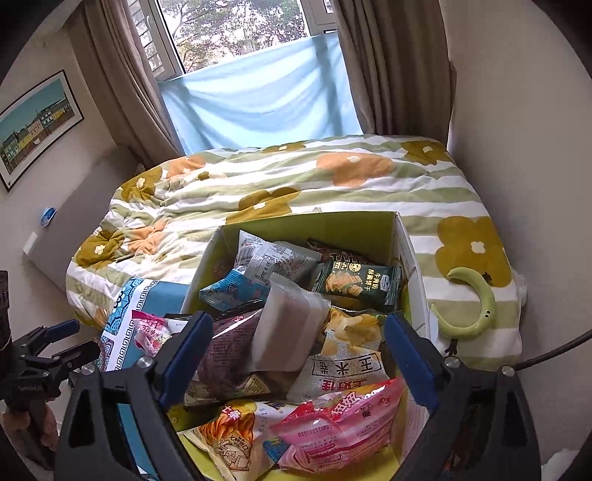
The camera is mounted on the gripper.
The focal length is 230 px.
The true length of the green cracker packet, not its pixel size, is 10 centimetres.
A straight line from the floral quilt @ 159,224 to the box @ 379,236 would be 103 centimetres long.
The z-distance from the camera to the floral quilt is 95 centimetres.
Of the box and the green cracker packet, the more remote from the camera is the box.
